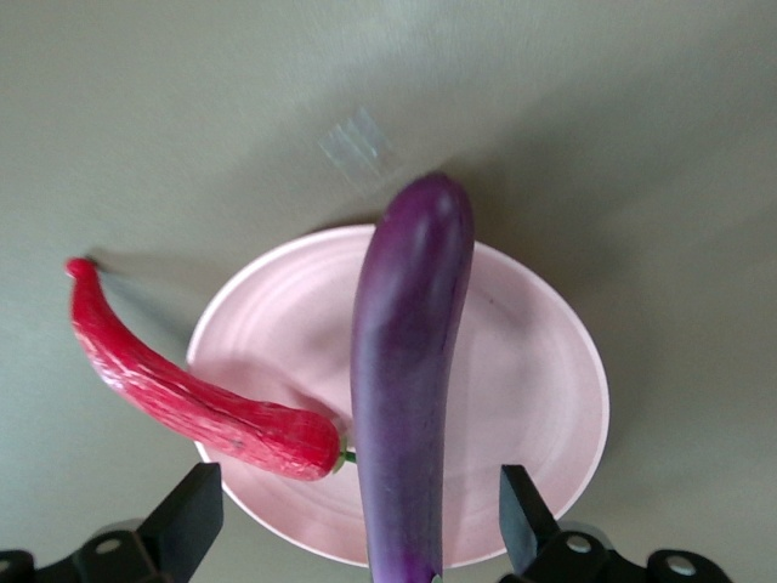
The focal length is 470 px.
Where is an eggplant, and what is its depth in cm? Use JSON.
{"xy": [414, 278], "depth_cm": 15.2}
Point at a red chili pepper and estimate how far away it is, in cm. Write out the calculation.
Pixel: (287, 442)
Endpoints: (72, 306), (324, 474)
Size in pixels = sqrt((324 - 72)^2 + (474 - 306)^2) = 303 px
Actual size: about 14.2 cm
Depth = focal length * actual size / size in pixels = 470 * 14.2 / 303 = 22.0 cm
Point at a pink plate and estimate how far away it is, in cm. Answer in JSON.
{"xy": [527, 394], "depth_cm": 23.7}
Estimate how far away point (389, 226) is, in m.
0.157
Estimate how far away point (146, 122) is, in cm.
20.2
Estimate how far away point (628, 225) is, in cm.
20.4
